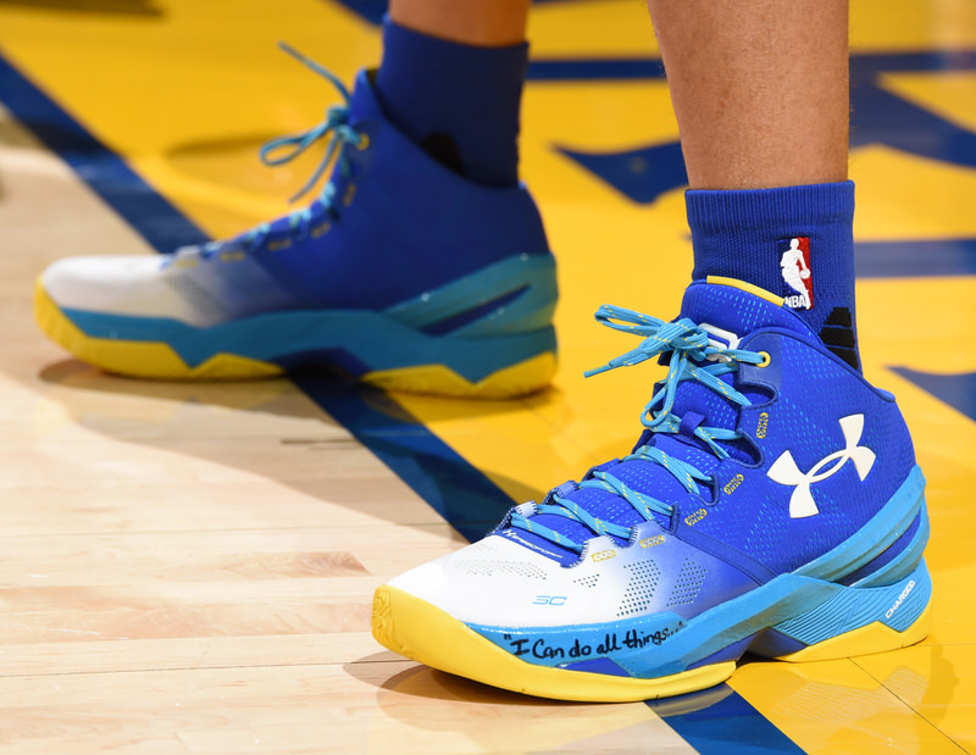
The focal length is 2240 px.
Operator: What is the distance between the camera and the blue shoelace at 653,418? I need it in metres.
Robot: 1.198
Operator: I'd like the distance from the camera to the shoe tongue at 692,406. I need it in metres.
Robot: 1.151
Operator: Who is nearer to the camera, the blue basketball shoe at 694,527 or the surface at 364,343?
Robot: blue basketball shoe at 694,527
